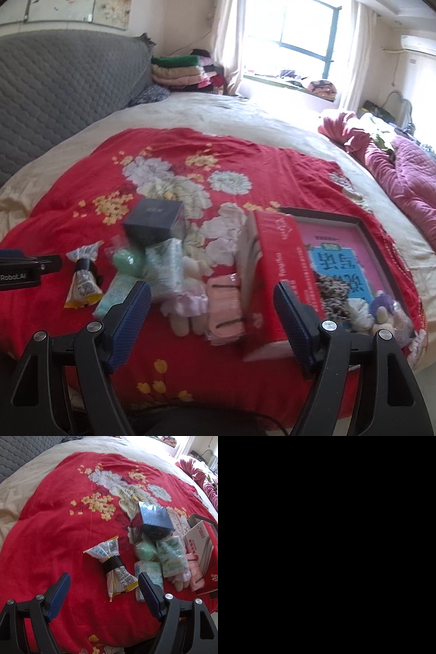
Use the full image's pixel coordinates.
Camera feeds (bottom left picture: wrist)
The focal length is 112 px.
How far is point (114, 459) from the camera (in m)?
0.44
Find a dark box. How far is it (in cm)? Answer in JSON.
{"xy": [155, 521], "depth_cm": 20.4}
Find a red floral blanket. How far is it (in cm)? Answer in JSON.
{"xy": [51, 526], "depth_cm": 21.5}
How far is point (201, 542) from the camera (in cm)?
20.6
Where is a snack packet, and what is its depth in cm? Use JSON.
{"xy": [115, 566], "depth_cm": 17.8}
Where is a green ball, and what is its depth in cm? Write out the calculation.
Location: (144, 552)
Endpoints: (146, 561), (147, 541)
Size in pixels = √((147 - 146)² + (561 - 541)²) = 20 px
Actual size ≈ 3.6 cm
Distance from the camera = focal length × actual size / size in pixels = 112 × 3.6 / 20 = 20.2 cm
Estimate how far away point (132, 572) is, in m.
0.21
